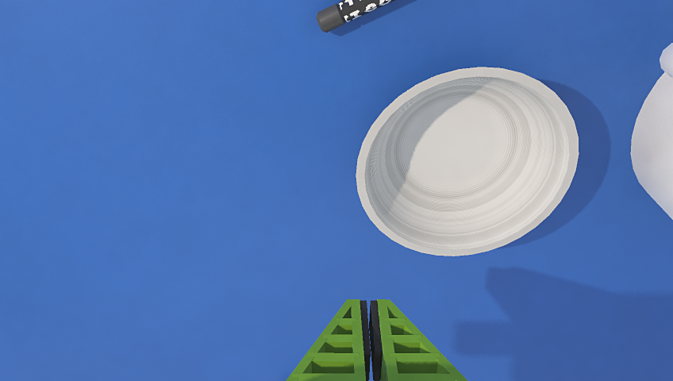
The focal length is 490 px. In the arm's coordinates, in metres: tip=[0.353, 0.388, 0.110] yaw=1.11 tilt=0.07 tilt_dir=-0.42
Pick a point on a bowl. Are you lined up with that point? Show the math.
Bowl: pixel (467, 161)
Where the gripper would land: (359, 195)
Offset right in the picture ≈ 0.041 m
Offset up in the picture ≈ 0.018 m
Picture right, in the arm's axes = (cos(yaw), sin(yaw)) = (cos(1.11), sin(1.11)) = (0.445, 0.896)
Picture up, in the arm's axes = (-sin(yaw), cos(yaw)) = (-0.896, 0.445)
Move = offset right · picture right + offset up · picture up = 0.041 · (0.445, 0.896) + 0.018 · (-0.896, 0.445) = (0.002, 0.045) m
New position = tip + move = (0.353, 0.388) + (0.002, 0.045) = (0.355, 0.433) m
Length of the move = √(0.002² + 0.045²) = 0.045 m
Lined up (within 0.02 m)? 0.045 ≥ 0.02, so no
